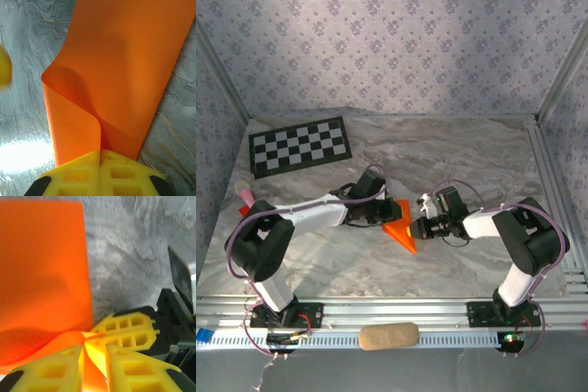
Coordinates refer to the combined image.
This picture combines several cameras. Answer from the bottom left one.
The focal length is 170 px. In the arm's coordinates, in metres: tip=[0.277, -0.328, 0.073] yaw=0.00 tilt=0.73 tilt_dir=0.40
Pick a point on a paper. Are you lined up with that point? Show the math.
Paper: at (22, 273)
Spot straight below the gripper: (50, 324)
Gap right in the image ≈ -0.019 m
Gap up in the image ≈ 0.042 m
Image right, in the arm's axes = (cos(yaw), sin(yaw)) = (cos(0.00), sin(0.00)) = (1.000, 0.000)
Image up, in the arm's axes = (-sin(yaw), cos(yaw)) = (0.000, 1.000)
Move = gap right * image right + gap up * image up = -0.019 * (1.000, 0.000) + 0.042 * (0.000, 1.000) = (-0.019, 0.042) m
New position = tip + move = (0.277, -0.328) + (-0.019, 0.042) = (0.258, -0.286) m
Distance to move = sqrt((-0.019)^2 + 0.042^2) = 0.046 m
Lined up (within 0.02 m)? 0.046 >= 0.02, so no
